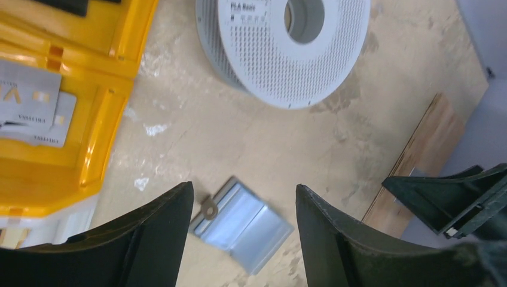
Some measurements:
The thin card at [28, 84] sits 22 cm from the camera.
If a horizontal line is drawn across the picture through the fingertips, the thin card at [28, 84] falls above it.
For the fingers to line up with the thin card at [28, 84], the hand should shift 19 cm to the left.
